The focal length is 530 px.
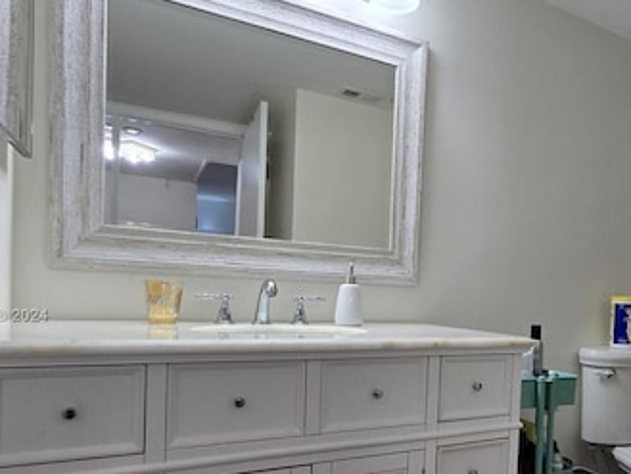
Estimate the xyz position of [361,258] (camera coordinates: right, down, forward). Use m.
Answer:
(0.16, 0.07, 1.69)

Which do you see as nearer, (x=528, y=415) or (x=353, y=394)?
(x=353, y=394)

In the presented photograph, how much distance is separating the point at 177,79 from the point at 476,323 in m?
1.21

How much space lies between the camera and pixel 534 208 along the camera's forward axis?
1.96m

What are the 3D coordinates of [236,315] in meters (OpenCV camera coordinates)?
(-0.21, 0.23, 1.56)

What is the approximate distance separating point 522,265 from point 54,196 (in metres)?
1.49

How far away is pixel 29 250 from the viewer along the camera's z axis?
4.68 ft

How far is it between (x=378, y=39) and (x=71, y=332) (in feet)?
4.02

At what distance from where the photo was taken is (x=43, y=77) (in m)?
1.46

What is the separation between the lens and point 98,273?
1.47 meters

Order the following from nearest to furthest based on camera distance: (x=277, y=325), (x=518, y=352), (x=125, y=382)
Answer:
1. (x=125, y=382)
2. (x=518, y=352)
3. (x=277, y=325)

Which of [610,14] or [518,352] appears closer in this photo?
[518,352]

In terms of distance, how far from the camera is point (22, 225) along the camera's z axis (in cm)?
143

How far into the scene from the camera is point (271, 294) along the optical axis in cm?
151

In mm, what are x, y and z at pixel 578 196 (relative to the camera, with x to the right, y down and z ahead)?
(1071, -166, 2043)

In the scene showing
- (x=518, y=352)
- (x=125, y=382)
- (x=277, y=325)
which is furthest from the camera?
(x=277, y=325)

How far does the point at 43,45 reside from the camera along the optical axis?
1468 mm

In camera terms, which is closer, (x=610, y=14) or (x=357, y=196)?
(x=357, y=196)

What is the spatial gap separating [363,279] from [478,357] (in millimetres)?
538

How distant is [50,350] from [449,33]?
5.14ft

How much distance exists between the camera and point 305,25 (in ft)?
5.55

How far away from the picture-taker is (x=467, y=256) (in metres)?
1.84

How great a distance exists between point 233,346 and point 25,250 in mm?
686
